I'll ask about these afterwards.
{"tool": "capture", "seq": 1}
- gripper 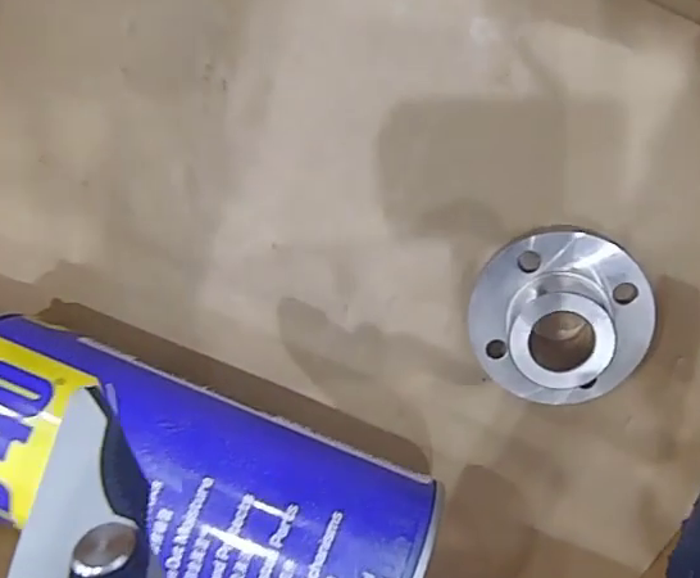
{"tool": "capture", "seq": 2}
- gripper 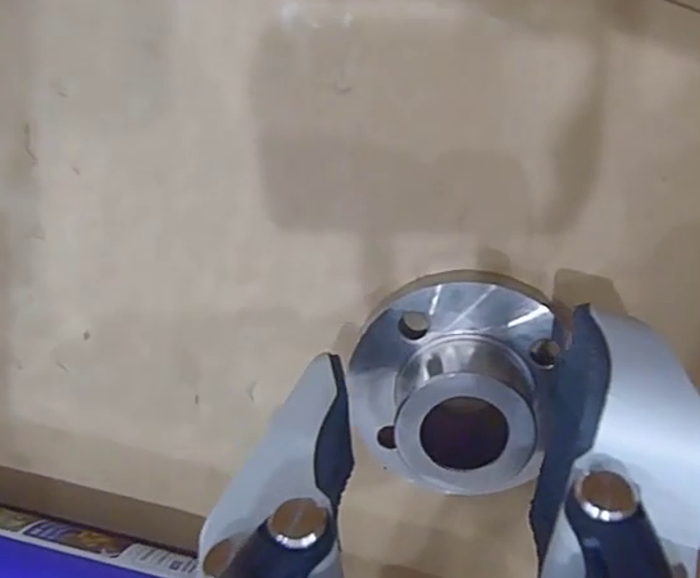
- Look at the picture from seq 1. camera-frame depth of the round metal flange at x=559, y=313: 18.3 cm
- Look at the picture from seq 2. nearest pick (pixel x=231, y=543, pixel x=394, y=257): pixel x=231, y=543
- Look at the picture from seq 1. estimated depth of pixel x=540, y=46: 16.9 cm
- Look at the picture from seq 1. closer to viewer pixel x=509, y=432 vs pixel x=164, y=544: pixel x=164, y=544
